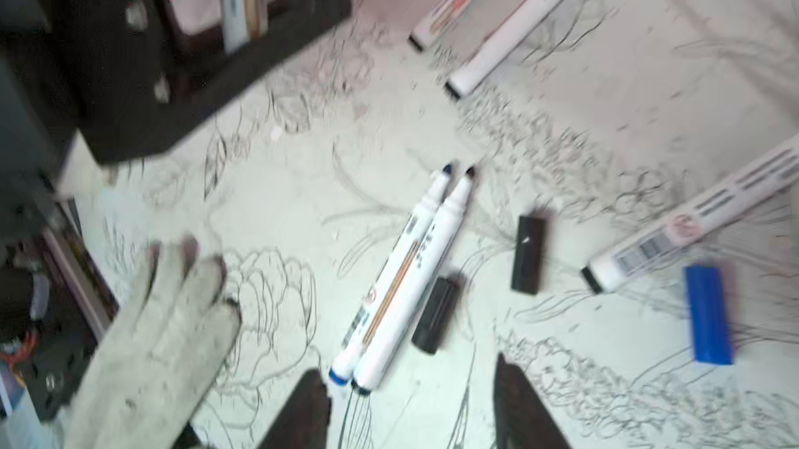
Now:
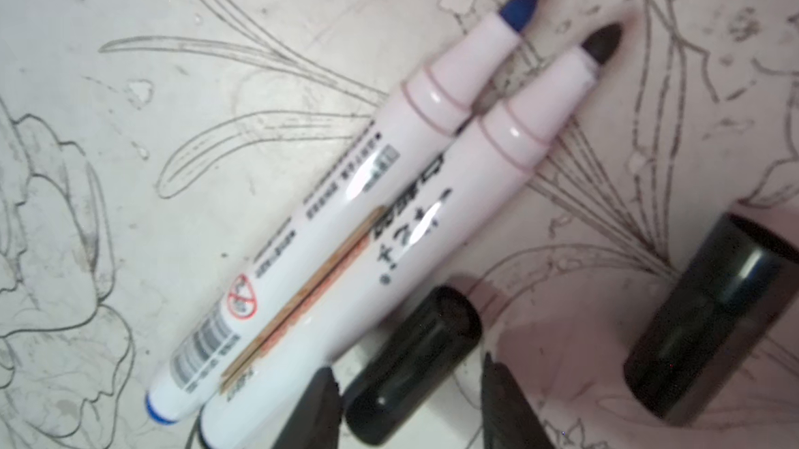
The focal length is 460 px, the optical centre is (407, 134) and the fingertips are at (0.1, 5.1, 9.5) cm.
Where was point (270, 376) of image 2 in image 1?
[381, 336]
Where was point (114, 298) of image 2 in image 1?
[314, 339]
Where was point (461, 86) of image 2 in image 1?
[434, 195]
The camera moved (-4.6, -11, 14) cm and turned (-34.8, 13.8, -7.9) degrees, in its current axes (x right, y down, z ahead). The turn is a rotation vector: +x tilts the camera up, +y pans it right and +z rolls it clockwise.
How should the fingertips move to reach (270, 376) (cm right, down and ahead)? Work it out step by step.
Same point in image 1: (381, 336)
Lens distortion: small
Corrected for the turn = (381, 336) rotated by (34.8, -13.8, 7.9) degrees = (261, 32)
Disparity in y = 32 - 376 = -344 px
Pixels from centre = 32 - 134 = -102 px
Depth = (focal length × move down - pixels from centre × move ahead) / disparity = (460 × (-11) - (-102) × 14) / (-344) = (-5060 - (-1428)) / (-344) = -3632 / (-344) = 10.6 cm
Right of the camera ≈ -3.2 cm
Down from the camera ≈ 5.2 cm
Offset = (right, down, depth) - fingertips = (-3.2, 5.2, 10.6) - (0.1, 5.1, 9.5) = (-3.3, 0.1, 1.1) cm
If I closed now, would that point be between the fingertips? maybe
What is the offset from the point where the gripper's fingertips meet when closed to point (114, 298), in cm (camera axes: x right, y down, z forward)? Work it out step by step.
Same point in image 1: (314, 339)
Lens distortion: small
Corrected for the turn = (314, 339) rotated by (34.8, -13.8, 7.9) degrees = (189, 27)
Disparity in y = 27 - 298 = -271 px
Pixels from centre = 27 - 134 = -107 px
Depth = (focal length × move down - pixels from centre × move ahead) / disparity = (460 × (-11) - (-107) × 14) / (-271) = (-5060 - (-1498)) / (-271) = -3562 / (-271) = 13.1 cm
Right of the camera ≈ -8.4 cm
Down from the camera ≈ 4.3 cm
Offset = (right, down, depth) - fingertips = (-8.4, 4.3, 13.1) - (0.1, 5.1, 9.5) = (-8.5, -0.8, 3.6) cm
If I closed now, would that point be between the fingertips? no
